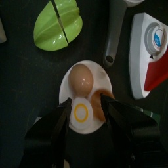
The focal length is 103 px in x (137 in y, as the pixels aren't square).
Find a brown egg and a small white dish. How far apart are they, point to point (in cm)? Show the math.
Brown egg: at (82, 78), depth ~ 15.9 cm
Small white dish: at (67, 92), depth ~ 18.1 cm
Gap across the image ~ 3.2 cm
Depth gap = 18.1 - 15.9 = 2.2 cm
Distance = sqrt(gap across the image**2 + depth gap**2) = sqrt(3.2**2 + 2.2**2) = 3.9 cm
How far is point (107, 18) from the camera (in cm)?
20.1
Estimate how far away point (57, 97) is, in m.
0.186
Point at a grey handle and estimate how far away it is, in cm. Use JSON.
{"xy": [115, 33], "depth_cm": 16.3}
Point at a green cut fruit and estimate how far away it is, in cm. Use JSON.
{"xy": [59, 25], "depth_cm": 14.0}
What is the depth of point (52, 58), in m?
0.181
